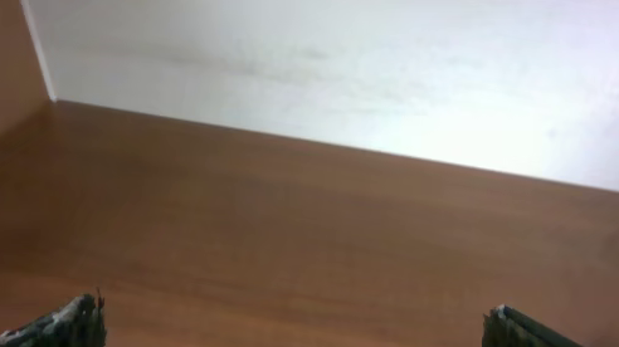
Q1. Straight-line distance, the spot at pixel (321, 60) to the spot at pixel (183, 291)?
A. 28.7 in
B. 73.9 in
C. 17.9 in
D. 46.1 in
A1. C.

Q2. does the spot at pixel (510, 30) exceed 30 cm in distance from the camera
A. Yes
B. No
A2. A.

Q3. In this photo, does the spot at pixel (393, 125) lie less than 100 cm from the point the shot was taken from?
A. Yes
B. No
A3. A.

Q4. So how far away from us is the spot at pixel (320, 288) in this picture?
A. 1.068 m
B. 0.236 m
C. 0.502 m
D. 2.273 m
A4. C.

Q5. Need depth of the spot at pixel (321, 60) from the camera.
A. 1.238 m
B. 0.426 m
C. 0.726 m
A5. C.

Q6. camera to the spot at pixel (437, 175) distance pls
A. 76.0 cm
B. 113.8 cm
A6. A.

